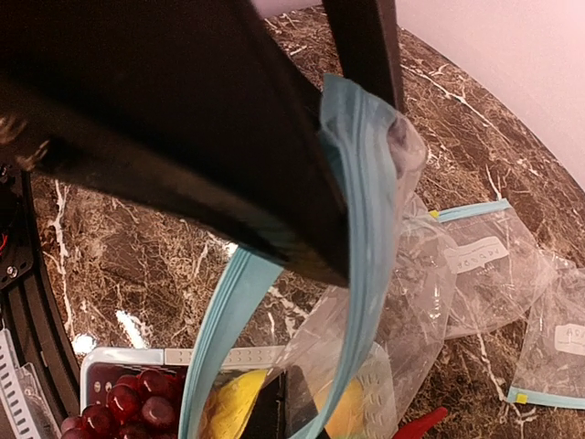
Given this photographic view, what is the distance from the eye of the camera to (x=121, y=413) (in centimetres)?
13.4

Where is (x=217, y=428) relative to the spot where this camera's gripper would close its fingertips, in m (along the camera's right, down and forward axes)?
(-0.046, 0.091, 0.086)

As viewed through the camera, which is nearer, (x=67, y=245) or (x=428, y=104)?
(x=67, y=245)

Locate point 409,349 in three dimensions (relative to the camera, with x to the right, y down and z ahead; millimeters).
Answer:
(116, 120, 259)

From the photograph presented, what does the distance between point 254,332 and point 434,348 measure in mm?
172

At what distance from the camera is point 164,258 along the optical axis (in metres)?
0.296

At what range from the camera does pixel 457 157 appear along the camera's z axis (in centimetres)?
36.4

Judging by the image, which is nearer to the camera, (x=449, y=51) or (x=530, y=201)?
(x=530, y=201)

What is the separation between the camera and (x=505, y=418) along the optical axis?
221 millimetres

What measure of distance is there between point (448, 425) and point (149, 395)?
261 millimetres

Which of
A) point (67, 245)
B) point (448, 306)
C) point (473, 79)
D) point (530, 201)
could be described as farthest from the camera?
point (473, 79)

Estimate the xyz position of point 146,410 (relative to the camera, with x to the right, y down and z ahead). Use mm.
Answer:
(-76, 105, 141)

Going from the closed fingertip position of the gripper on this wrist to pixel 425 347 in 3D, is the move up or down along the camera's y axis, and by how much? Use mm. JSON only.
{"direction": "down", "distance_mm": 68}

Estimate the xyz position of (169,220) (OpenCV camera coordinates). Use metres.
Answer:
(-0.120, 0.000, 0.315)

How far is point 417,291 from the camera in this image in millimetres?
283

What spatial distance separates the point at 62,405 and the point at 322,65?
55.0 cm

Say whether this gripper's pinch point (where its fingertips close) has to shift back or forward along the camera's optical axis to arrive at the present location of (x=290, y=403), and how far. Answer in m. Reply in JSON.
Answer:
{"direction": "back", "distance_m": 0.022}

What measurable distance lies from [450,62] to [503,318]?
44.8 cm

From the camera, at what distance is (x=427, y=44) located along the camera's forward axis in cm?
49.3

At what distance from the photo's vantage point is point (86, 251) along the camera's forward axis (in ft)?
0.966

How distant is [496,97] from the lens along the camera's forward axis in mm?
451

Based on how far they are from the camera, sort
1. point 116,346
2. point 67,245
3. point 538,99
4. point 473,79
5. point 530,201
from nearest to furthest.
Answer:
point 116,346 → point 67,245 → point 530,201 → point 538,99 → point 473,79

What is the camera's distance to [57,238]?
30.0cm

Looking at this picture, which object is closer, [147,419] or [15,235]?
[147,419]

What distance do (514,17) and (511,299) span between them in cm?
44.3

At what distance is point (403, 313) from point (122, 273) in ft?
0.919

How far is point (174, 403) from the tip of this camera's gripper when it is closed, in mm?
105
